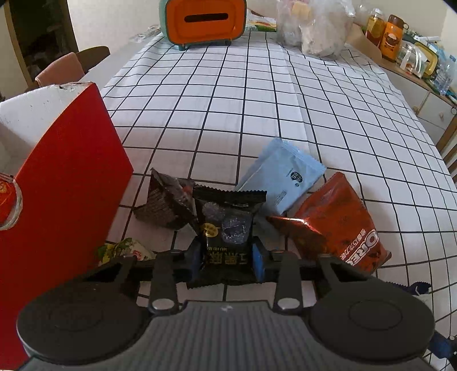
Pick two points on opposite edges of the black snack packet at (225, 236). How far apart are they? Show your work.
Actual size ≈ 6.3 cm
Endpoints: (222, 283), (229, 191)
Size in pixels = sqrt((229 - 222)^2 + (283 - 191)^2) = 92 px
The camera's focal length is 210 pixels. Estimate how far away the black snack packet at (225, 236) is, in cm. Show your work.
Distance from the camera = focal length * actual size / size in pixels = 210 * 6.3 / 92 = 14.4 cm
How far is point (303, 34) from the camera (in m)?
0.39
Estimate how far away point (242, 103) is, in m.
0.28
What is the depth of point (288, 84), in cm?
32.4
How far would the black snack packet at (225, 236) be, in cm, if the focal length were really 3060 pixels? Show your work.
Distance from the camera = focal length * actual size / size in pixels = 3060 * 6.3 / 92 = 209.5 cm
